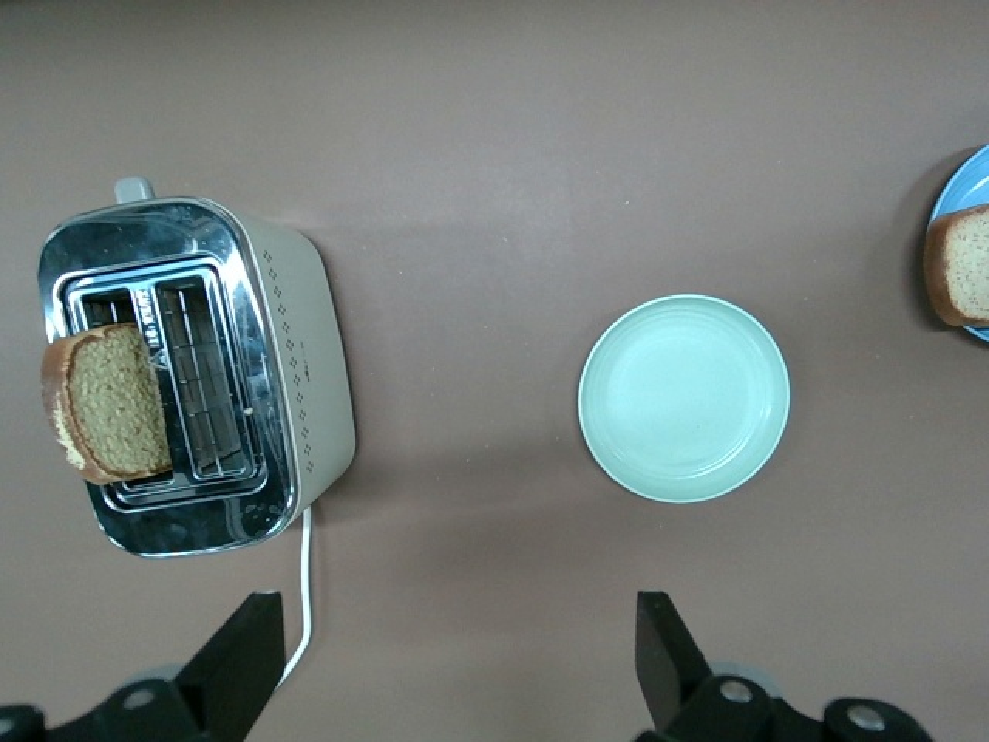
After a left-right mirror of this image, would the bread at (101, 393) sit in the left or right half?
[A] left [B] right
B
If the gripper moved a little to the right in this view, would it get closer to the toaster at (224, 289)?
[A] no [B] yes
A
